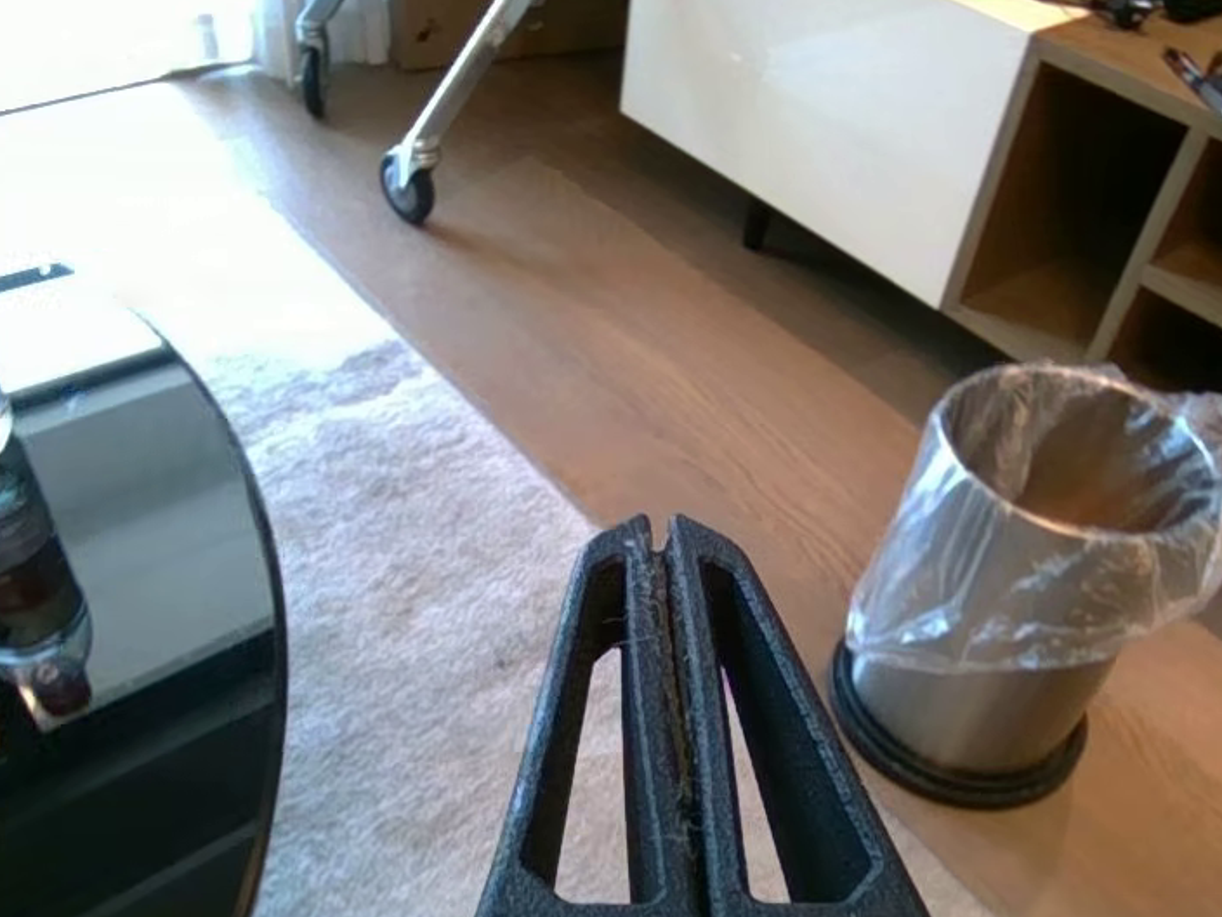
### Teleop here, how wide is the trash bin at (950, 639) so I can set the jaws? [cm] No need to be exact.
~18 cm

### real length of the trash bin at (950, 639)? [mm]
~357 mm

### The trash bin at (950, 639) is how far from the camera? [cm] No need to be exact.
~78 cm

